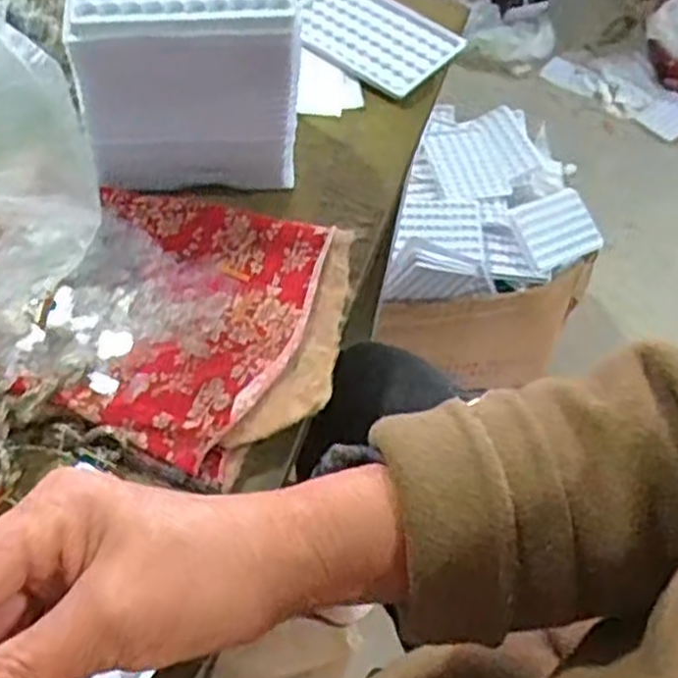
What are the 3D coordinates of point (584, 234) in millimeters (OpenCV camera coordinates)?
(329, -141, 1058)

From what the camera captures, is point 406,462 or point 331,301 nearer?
point 406,462

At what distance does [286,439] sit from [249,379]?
38 mm

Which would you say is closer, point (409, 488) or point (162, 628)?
point (162, 628)

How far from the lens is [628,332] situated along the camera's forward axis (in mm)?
1521

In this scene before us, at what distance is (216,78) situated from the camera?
0.452 m

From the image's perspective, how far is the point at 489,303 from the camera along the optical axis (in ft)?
3.336

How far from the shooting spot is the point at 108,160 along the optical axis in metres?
0.489

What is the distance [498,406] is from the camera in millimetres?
310

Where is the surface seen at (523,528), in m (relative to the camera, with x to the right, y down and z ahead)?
(0.065, 0.067, 0.283)

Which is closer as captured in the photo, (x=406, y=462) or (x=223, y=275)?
(x=406, y=462)

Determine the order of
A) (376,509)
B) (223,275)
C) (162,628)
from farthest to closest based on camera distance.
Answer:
1. (223,275)
2. (376,509)
3. (162,628)

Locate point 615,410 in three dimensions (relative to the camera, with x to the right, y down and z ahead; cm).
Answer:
(10.5, 2.7, 30.4)

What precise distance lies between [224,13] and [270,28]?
1.02 inches

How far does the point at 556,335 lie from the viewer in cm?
118.4

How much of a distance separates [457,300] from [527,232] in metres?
0.140

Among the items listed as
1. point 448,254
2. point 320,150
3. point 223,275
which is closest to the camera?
point 223,275

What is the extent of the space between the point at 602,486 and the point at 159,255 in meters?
0.290

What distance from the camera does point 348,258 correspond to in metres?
0.483

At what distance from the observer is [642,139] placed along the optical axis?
1.707 metres

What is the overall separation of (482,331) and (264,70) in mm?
696

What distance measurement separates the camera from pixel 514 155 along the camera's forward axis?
1.078 meters

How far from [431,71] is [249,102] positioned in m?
0.199
